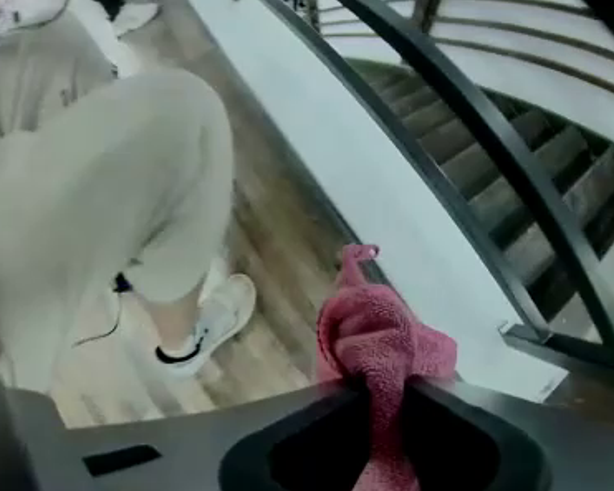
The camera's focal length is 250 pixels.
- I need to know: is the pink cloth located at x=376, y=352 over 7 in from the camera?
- no
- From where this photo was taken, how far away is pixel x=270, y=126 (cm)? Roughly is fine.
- 74 cm
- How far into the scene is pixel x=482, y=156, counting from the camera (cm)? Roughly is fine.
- 103 cm
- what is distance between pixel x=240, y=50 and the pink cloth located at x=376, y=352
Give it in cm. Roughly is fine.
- 97 cm
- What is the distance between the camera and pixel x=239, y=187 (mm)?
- 752 mm
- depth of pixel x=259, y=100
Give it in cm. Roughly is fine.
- 75 cm
